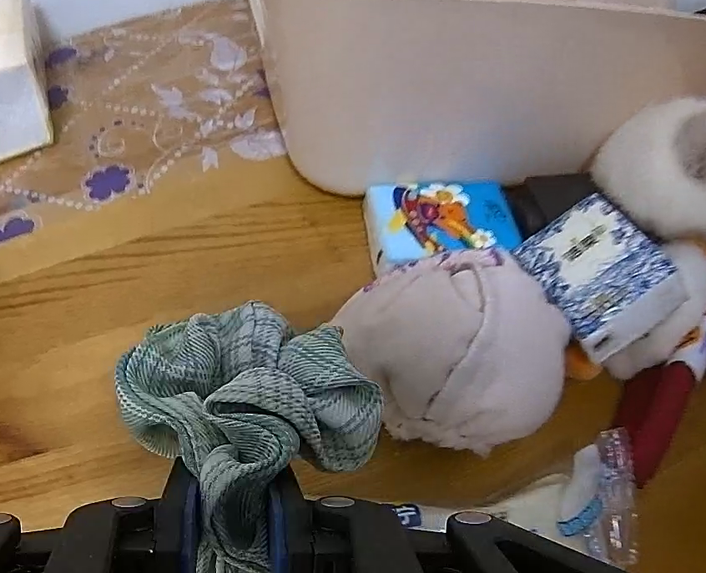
How far away from the viewer does the point at x=511, y=0 sit? (Unit: centimeters) Approx. 20.8 centimeters.
Give the depth of the wooden table located at x=35, y=380 relative to the camera. (Unit: centimeters) Approx. 23.8 centimeters.
Q: distance between the wooden table located at x=35, y=380 and the point at x=156, y=373? (Unit: centimeters) Approx. 13.0 centimeters.
quick check: the point at x=81, y=203 or the point at x=156, y=373 closer to cam? The point at x=156, y=373.
